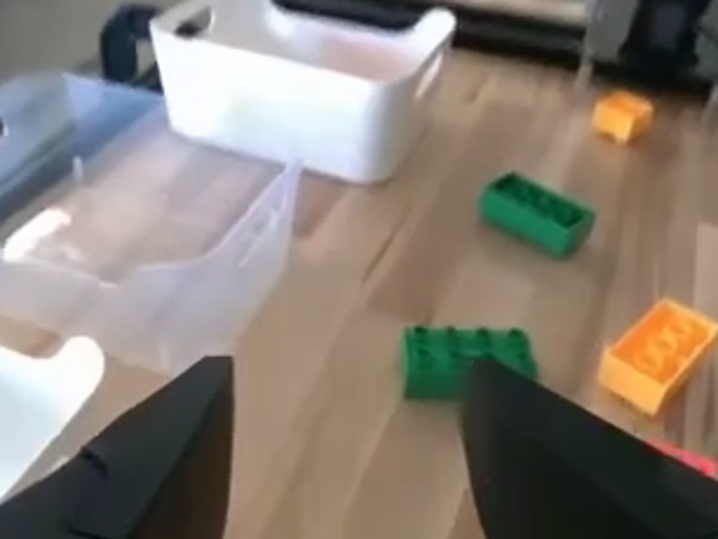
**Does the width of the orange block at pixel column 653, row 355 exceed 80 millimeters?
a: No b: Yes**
a: No

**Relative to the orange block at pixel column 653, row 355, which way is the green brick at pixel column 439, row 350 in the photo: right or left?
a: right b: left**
b: left

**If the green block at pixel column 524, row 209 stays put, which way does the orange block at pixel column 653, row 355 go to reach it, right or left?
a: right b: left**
b: left

